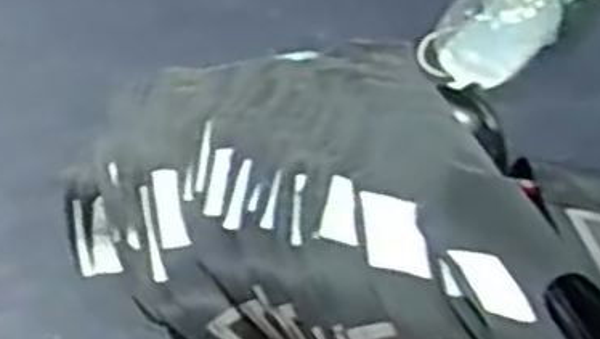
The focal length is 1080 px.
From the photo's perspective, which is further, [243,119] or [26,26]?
[26,26]

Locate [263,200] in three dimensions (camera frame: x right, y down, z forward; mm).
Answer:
(-18, 16, 553)

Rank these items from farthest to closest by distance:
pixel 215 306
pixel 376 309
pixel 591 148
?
1. pixel 591 148
2. pixel 215 306
3. pixel 376 309

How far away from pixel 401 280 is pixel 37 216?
24.4 centimetres

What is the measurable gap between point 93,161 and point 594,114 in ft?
1.119

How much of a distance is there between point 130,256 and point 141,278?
1.4 cm

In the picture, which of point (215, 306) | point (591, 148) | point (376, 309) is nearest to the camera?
point (376, 309)

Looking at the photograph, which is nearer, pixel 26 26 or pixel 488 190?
pixel 488 190

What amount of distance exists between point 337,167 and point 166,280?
10.9 cm

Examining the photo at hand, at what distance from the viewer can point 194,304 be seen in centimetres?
55.9

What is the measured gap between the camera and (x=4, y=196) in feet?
2.132

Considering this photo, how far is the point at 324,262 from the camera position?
50.4 centimetres

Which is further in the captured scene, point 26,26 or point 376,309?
point 26,26

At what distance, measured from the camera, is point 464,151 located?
0.584 m

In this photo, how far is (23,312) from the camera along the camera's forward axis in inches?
23.12

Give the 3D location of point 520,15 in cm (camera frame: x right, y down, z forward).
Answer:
(15.0, -10.5, 72.9)

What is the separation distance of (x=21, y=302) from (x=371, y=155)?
0.207 m

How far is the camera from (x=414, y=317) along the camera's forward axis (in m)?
0.490

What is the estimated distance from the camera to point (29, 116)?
0.706 meters

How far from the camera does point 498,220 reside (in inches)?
21.71

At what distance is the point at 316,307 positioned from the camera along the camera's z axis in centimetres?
49.9

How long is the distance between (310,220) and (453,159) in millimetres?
95

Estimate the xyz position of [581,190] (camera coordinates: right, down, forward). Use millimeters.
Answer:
(173, 13, 655)
